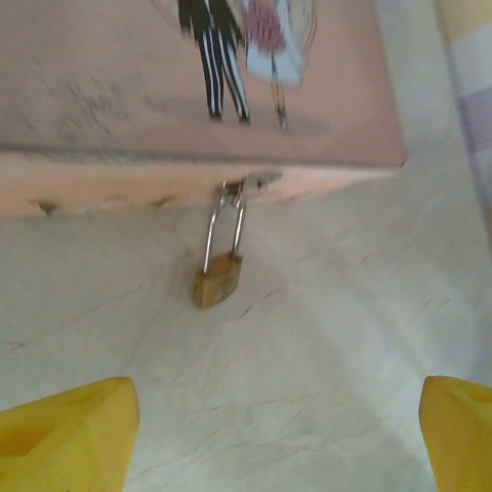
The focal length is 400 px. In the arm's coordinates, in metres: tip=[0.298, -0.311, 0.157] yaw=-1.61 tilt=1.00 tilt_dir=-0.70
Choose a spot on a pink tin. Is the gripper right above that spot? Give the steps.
Pink tin: pixel (86, 113)
Going straight down, the gripper lands at: (76, 379)
Error right in the image ~ -0.036 m, after correcting for the viewing angle (in raw pixels, the point is right of the landing spot)
Error up in the image ~ 0.084 m
Image right, in the arm's axes = (cos(yaw), sin(yaw)) = (cos(-1.61), sin(-1.61)) = (-0.039, -0.999)
Image up, in the arm's axes = (-sin(yaw), cos(yaw)) = (0.999, -0.039)
Move = error right * image right + error up * image up = -0.036 * (-0.039, -0.999) + 0.084 * (0.999, -0.039) = (0.085, 0.033) m
Target = tip + move = (0.298, -0.311) + (0.085, 0.033) = (0.383, -0.278) m
Length of the move = sqrt(0.085**2 + 0.033**2) = 0.091 m
Lined up (within 0.02 m)? 0.091 >= 0.02, so no
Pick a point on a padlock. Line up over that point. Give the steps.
Padlock: pixel (217, 282)
Going straight down, the gripper lands at: (76, 379)
Error right in the image ~ 0.061 m
Error up in the image ~ 0.051 m
Image right, in the arm's axes = (cos(yaw), sin(yaw)) = (cos(-1.61), sin(-1.61)) = (-0.039, -0.999)
Image up, in the arm's axes = (-sin(yaw), cos(yaw)) = (0.999, -0.039)
Move = error right * image right + error up * image up = 0.061 * (-0.039, -0.999) + 0.051 * (0.999, -0.039) = (0.049, -0.063) m
Target = tip + move = (0.298, -0.311) + (0.049, -0.063) = (0.347, -0.374) m
Length of the move = sqrt(0.049**2 + (-0.063)**2) = 0.080 m
Lined up before the move (within 0.02 m)? 0.080 >= 0.02, so no
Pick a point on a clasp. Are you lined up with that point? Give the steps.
Clasp: pixel (245, 185)
Going straight down, the gripper lands at: (76, 379)
Error right in the image ~ 0.043 m
Error up in the image ~ 0.089 m
Image right, in the arm's axes = (cos(yaw), sin(yaw)) = (cos(-1.61), sin(-1.61)) = (-0.039, -0.999)
Image up, in the arm's axes = (-sin(yaw), cos(yaw)) = (0.999, -0.039)
Move = error right * image right + error up * image up = 0.043 * (-0.039, -0.999) + 0.089 * (0.999, -0.039) = (0.087, -0.046) m
Target = tip + move = (0.298, -0.311) + (0.087, -0.046) = (0.385, -0.357) m
Length of the move = sqrt(0.087**2 + (-0.046)**2) = 0.098 m
Lined up (within 0.02 m)? 0.098 >= 0.02, so no
